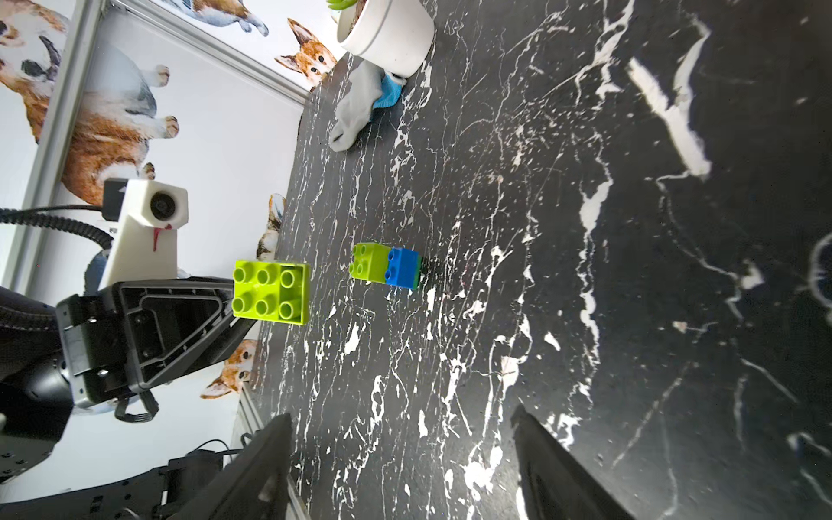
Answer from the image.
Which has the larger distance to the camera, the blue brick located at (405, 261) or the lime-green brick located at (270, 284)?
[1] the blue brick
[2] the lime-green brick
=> 1
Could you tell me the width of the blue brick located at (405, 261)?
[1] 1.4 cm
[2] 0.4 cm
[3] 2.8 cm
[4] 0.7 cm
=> 3
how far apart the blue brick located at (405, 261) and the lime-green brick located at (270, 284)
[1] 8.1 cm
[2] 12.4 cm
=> 2
